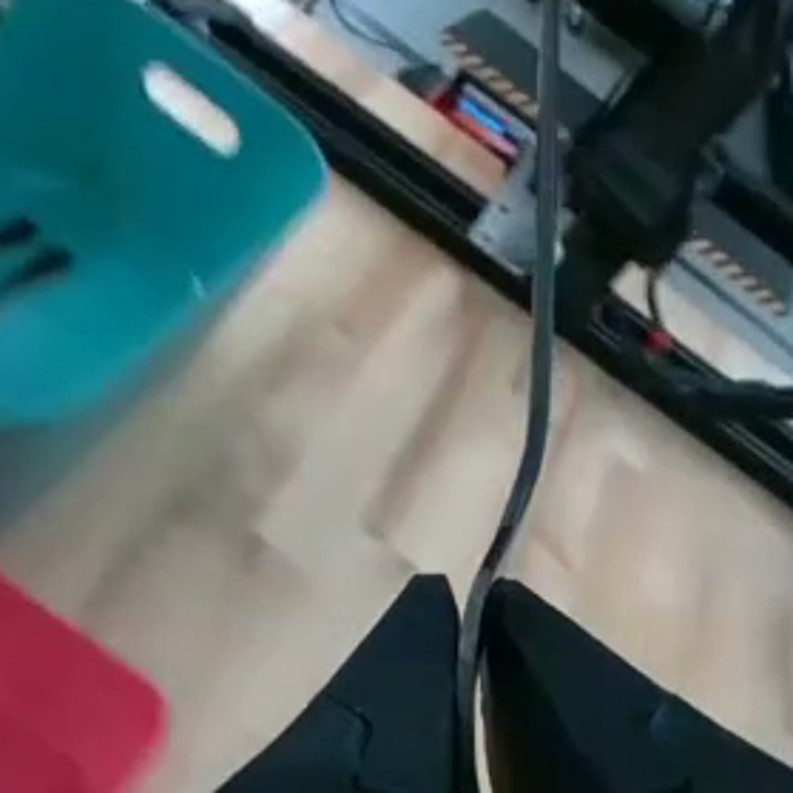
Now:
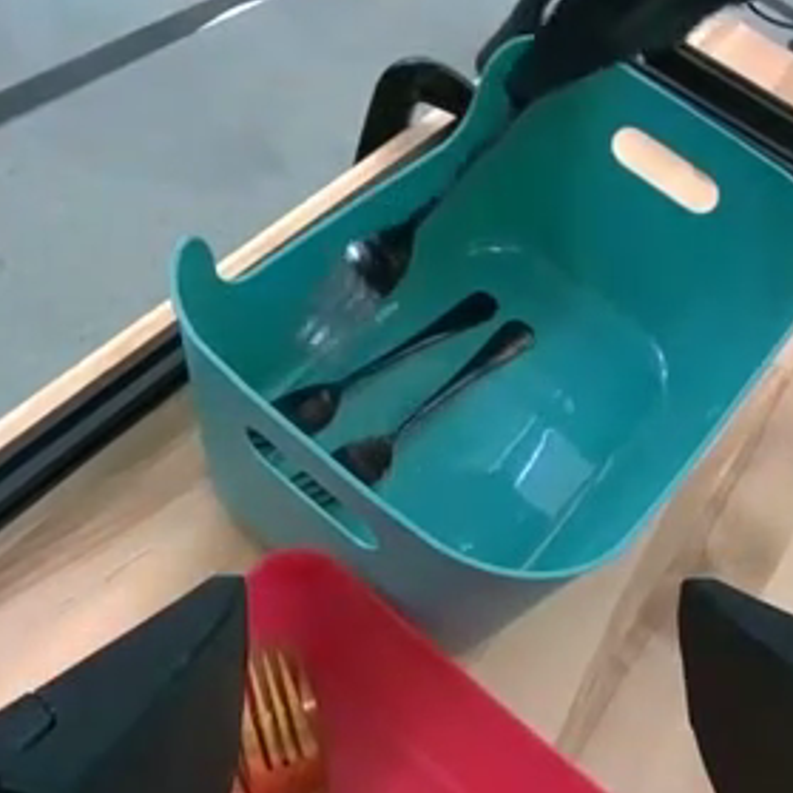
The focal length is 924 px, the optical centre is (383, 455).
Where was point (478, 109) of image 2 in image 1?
[7, 31]
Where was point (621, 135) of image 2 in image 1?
[150, 70]
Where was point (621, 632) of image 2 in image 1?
[144, 523]
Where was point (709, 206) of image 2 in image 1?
[231, 145]
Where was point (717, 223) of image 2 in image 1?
[237, 160]
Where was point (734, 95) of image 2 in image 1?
[292, 75]
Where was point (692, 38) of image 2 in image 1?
[264, 23]
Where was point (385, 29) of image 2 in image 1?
hidden
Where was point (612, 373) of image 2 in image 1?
[153, 299]
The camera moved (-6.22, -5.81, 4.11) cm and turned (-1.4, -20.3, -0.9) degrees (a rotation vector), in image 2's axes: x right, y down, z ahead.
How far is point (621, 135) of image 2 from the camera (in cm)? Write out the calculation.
In image 1: (150, 70)
Lens distortion: small
Corrected for the turn = (150, 70) rotated by (1.4, 20.3, 0.9) degrees = (488, 52)
Disparity in x = 488 − 621 = -133 px
Pixels from centre = 488 − 383 = 105 px
Depth = (focal length × move right − pixels from centre × move ahead) / disparity = (924 × (-6.22) − 105 × 4.11) / (-133) = (-5747.28 − 431.55) / (-133) = -6178.83 / (-133) = 46.5 cm
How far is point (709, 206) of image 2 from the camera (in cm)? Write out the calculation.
In image 1: (231, 145)
Lens distortion: small
Corrected for the turn = (231, 145) rotated by (1.4, 20.3, 0.9) degrees = (567, 118)
Disparity in x = 567 − 709 = -142 px
Pixels from centre = 567 − 383 = 184 px
Depth = (focal length × move right − pixels from centre × move ahead) / disparity = (924 × (-6.22) − 184 × 4.11) / (-142) = (-5747.28 − 756.24) / (-142) = -6503.52 / (-142) = 45.8 cm
